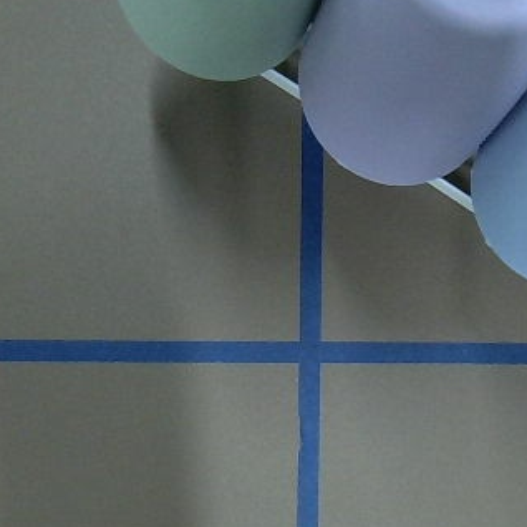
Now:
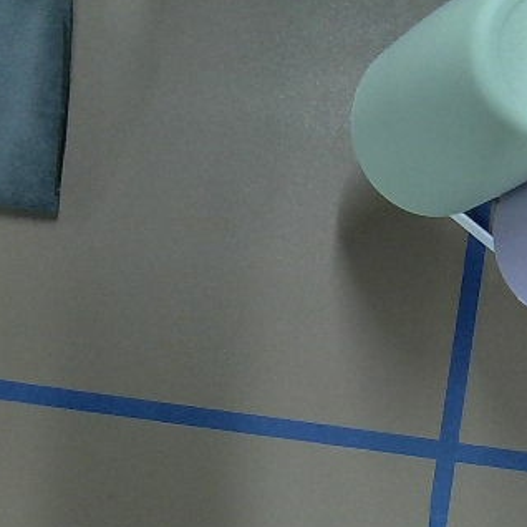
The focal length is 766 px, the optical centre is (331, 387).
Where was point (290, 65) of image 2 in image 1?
out of view
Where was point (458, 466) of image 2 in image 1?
[324, 367]
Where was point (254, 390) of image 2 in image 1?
[86, 312]
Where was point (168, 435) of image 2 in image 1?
out of view
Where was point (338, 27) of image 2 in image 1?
out of view
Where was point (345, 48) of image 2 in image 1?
out of view
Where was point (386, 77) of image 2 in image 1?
out of view
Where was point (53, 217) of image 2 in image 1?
out of view
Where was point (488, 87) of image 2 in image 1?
out of view
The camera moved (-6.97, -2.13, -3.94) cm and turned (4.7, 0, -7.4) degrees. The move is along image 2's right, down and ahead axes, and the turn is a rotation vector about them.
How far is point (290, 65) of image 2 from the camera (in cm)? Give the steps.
Same point in image 1: out of view, so can't triangulate
Depth ≈ 39.5 cm
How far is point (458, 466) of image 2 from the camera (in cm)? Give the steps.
Same point in image 1: (324, 367)
Lens distortion: small
With the camera's turn undone = (324, 367) rotated by (-4.7, 0, 7.4) degrees = (323, 429)
Parallax in x = 323 − 458 = -135 px
Pixels from centre = 323 − 331 = -8 px
Depth = (focal length × move right − pixels from centre × move ahead) / parallax = (766 × (-6.97) − (-8) × (-3.94)) / (-135) = (-5339.02 − 31.52) / (-135) = -5370.54 / (-135) = 39.8 cm
